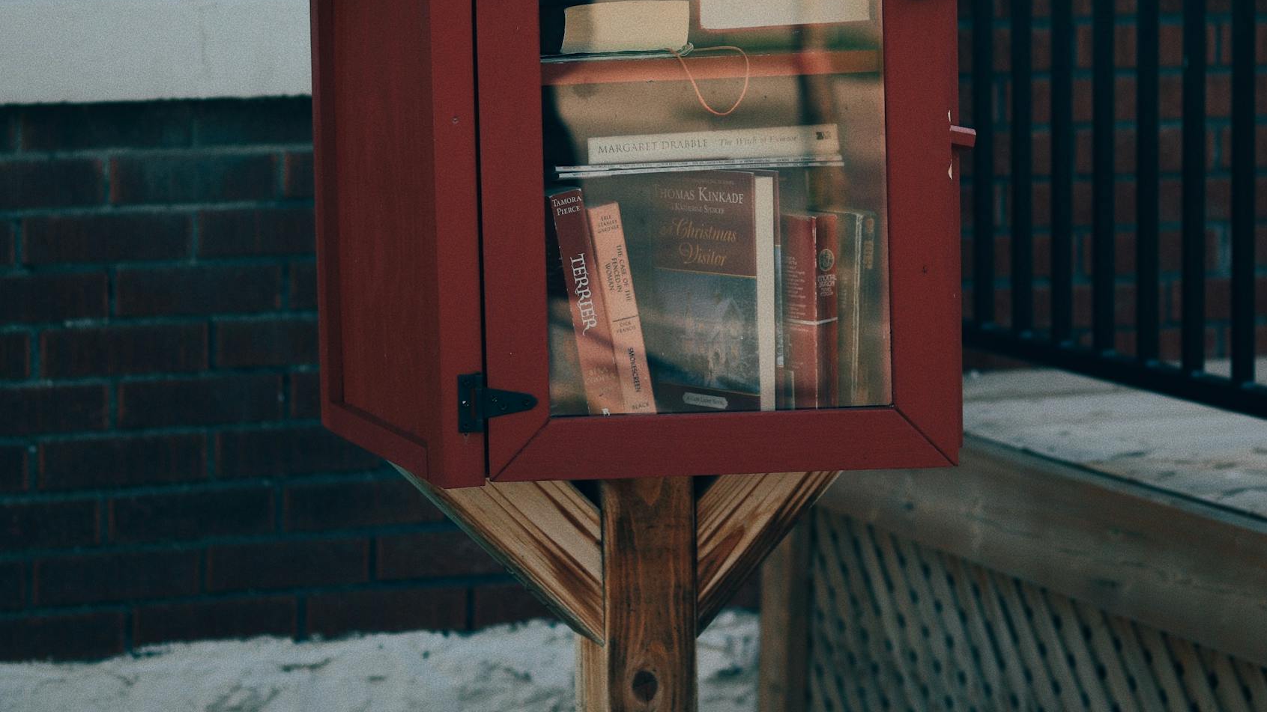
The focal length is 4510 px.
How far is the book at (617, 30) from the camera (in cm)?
374.9
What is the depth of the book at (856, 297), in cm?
373.9
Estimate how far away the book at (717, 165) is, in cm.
375.2
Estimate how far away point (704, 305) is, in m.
3.756
